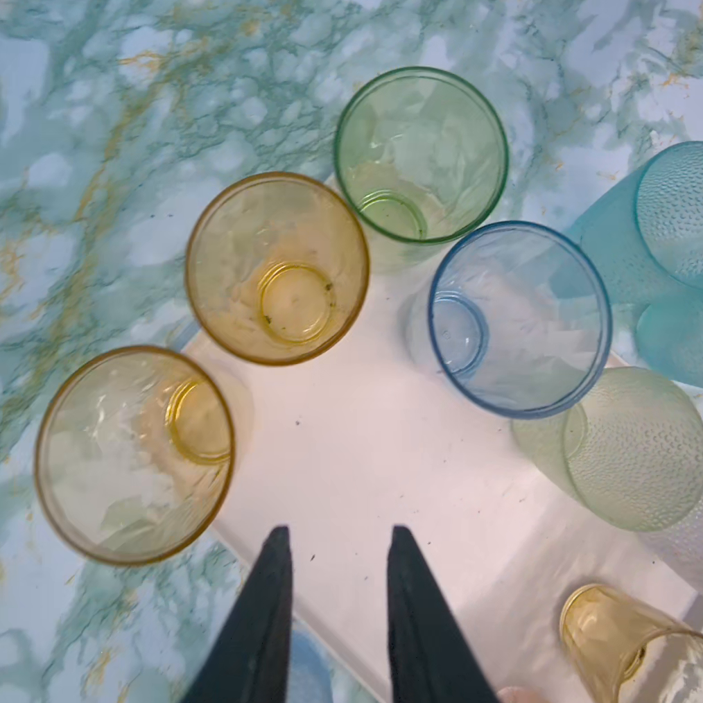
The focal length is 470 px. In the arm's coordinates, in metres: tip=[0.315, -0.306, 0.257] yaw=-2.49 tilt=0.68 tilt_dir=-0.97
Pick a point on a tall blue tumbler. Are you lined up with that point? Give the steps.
Tall blue tumbler: pixel (634, 231)
Going straight down, the gripper lands at: (317, 439)
Gap right in the picture: about 0.169 m
Gap up in the picture: about 0.108 m
Picture right, in the arm's axes = (cos(yaw), sin(yaw)) = (cos(-2.49), sin(-2.49)) = (-0.795, -0.606)
Picture up, in the arm's axes = (-sin(yaw), cos(yaw)) = (0.606, -0.795)
Move = gap right * picture right + gap up * picture up = 0.169 * (-0.795, -0.606) + 0.108 * (0.606, -0.795) = (-0.069, -0.188) m
Goal = tip + move = (0.315, -0.306) + (-0.069, -0.188) = (0.246, -0.494) m
Length of the move = sqrt((-0.069)^2 + (-0.188)^2) = 0.200 m
Lined up (within 0.02 m)? 0.200 >= 0.02, so no
